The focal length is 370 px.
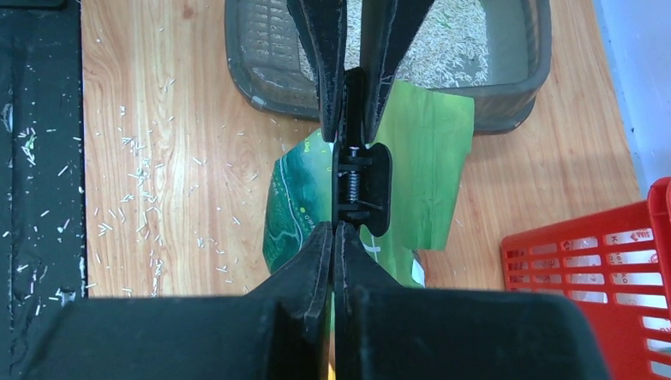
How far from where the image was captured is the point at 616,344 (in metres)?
0.29

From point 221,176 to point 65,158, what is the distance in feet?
0.53

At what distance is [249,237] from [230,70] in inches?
6.93

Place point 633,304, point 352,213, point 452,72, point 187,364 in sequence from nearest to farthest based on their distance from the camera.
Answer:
1. point 187,364
2. point 352,213
3. point 633,304
4. point 452,72

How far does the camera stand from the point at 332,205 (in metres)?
0.15

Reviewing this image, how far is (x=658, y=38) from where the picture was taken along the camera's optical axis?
510 mm

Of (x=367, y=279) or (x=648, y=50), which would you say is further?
(x=648, y=50)

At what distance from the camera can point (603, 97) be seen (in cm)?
53.5

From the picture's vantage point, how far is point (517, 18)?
44.4 cm

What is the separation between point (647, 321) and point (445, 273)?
0.20 meters

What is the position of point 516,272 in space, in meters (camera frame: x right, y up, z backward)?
(0.205, -0.093, -0.417)

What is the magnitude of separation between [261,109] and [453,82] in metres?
0.26

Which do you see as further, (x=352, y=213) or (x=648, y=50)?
(x=648, y=50)

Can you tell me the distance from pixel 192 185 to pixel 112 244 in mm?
99

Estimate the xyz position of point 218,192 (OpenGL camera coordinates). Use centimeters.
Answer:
(-13.0, -0.3, -40.7)

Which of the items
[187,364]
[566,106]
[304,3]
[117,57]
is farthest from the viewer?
[566,106]

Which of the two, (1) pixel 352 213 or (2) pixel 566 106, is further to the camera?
(2) pixel 566 106

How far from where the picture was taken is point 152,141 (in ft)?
1.32

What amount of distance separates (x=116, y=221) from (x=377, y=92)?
0.35 m

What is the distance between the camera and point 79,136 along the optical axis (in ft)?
1.27

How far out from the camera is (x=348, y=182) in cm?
14.9

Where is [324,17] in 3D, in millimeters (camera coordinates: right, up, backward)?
(-4, 56, -118)

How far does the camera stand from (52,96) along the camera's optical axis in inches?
15.28
